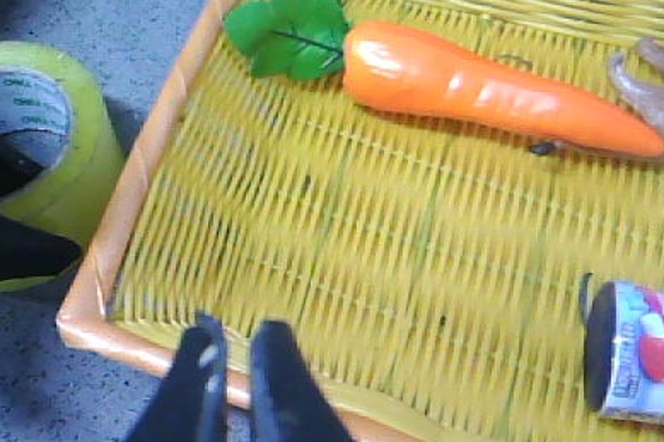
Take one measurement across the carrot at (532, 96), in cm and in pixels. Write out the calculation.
True size: about 12.5 cm
Edge pixels: (343, 58), (636, 117)
Apparent size = sqrt((636 - 343)^2 + (117 - 58)^2) = 299 px
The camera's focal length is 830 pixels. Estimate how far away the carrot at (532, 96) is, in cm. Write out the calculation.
Distance from the camera = focal length * true size / apparent size = 830 * 12.5 / 299 = 34.7 cm
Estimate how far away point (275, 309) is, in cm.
34.8
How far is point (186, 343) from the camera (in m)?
0.105
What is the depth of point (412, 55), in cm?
37.3
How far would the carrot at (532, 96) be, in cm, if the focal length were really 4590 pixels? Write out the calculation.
Distance from the camera = focal length * true size / apparent size = 4590 * 12.5 / 299 = 191.9 cm
